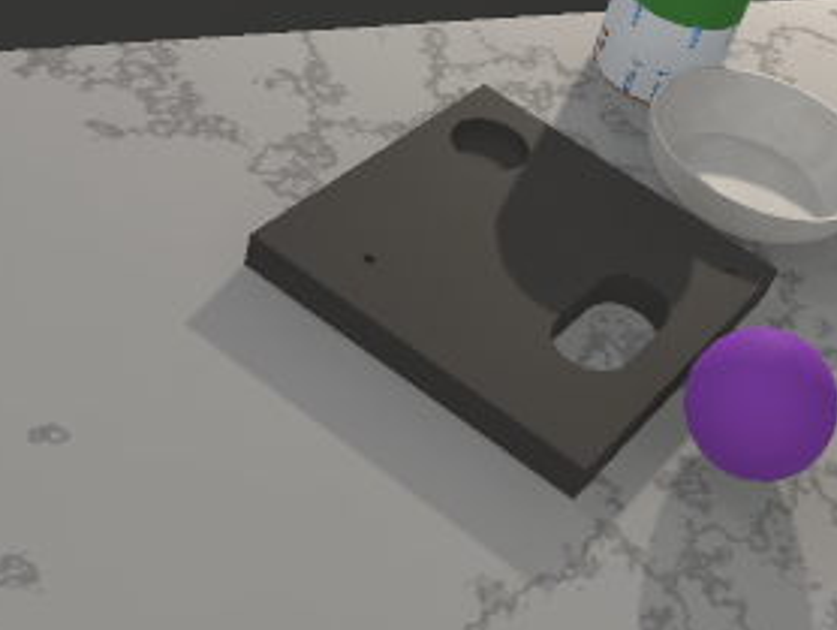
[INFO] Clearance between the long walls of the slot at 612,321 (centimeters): 4
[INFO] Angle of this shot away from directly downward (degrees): 47
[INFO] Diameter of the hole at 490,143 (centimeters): 4
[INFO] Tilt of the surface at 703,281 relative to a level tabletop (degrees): 0
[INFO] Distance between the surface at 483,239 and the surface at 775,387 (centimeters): 16
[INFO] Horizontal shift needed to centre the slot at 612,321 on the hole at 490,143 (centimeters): 13
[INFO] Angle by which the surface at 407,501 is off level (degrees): 0
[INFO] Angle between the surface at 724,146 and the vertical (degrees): 88
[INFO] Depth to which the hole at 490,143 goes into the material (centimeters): 1
